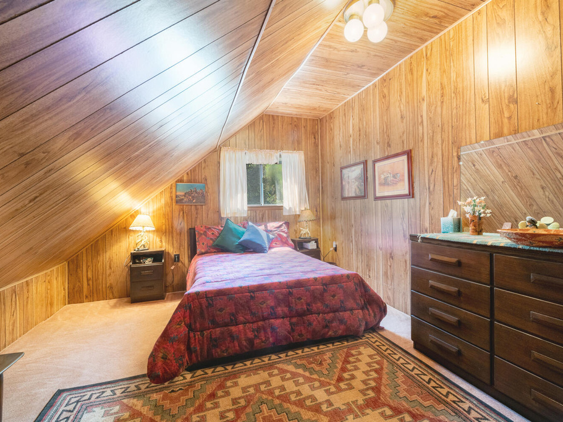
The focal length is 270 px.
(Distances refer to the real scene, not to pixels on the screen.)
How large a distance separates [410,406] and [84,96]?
2.09 meters

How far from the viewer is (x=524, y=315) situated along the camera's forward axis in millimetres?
1431

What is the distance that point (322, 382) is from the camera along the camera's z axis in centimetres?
178

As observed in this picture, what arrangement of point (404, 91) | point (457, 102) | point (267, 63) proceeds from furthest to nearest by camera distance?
point (404, 91) → point (457, 102) → point (267, 63)

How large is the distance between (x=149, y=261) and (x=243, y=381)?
241 centimetres

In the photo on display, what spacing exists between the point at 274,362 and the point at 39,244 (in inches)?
77.0

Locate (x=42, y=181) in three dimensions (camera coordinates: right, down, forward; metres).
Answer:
(-1.02, -0.12, 1.18)

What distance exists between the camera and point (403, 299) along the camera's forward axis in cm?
296

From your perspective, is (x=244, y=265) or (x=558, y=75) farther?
(x=244, y=265)

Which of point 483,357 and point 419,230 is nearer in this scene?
point 483,357

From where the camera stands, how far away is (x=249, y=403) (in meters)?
1.61

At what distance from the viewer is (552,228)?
162 cm

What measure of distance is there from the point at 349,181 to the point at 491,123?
200 cm

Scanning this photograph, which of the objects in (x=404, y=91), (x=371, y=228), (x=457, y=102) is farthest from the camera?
(x=371, y=228)

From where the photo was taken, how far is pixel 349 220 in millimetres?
4071

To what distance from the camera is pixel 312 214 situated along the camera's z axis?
14.8ft

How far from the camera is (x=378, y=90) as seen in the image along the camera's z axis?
3321 millimetres

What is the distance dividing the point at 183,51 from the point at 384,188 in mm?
2837

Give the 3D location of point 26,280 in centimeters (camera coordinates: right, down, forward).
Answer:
(-247, 67, 267)

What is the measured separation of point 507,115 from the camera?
2.01 meters

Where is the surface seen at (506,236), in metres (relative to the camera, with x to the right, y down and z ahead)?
(1.27, 0.14, 1.53)

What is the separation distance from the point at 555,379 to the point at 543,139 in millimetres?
1418

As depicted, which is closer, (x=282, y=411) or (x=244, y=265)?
(x=282, y=411)
